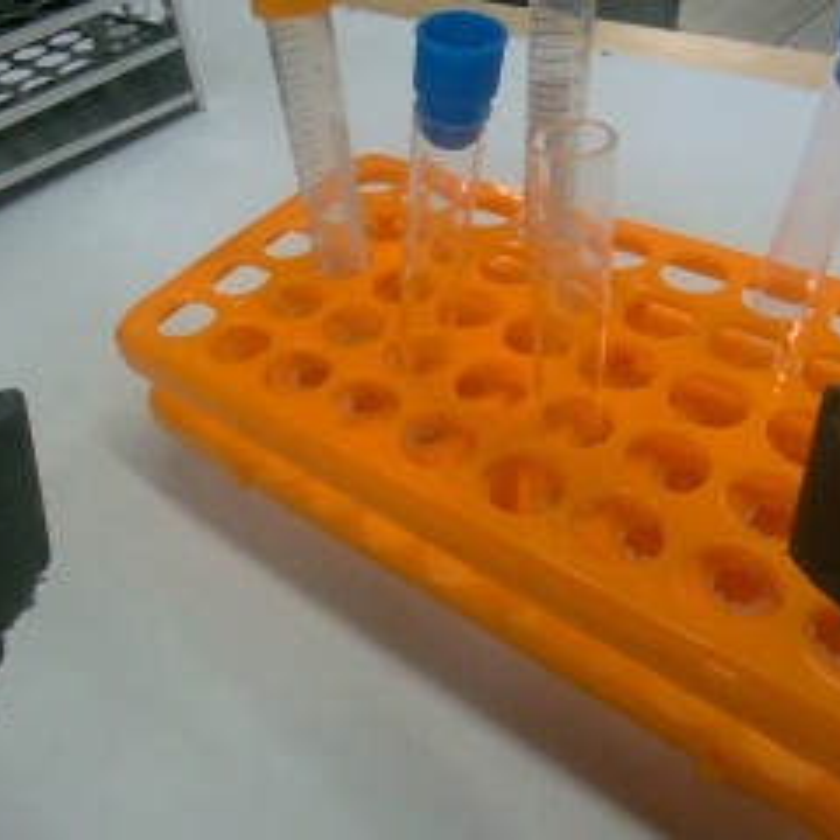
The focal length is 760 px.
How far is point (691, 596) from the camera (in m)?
0.144
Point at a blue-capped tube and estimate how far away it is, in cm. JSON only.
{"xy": [460, 36], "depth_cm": 13.4}
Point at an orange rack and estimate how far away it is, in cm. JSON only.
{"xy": [593, 533], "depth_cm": 15.8}
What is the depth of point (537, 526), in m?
0.156
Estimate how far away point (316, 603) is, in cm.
20.6
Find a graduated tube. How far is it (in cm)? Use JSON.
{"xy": [330, 190], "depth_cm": 21.2}
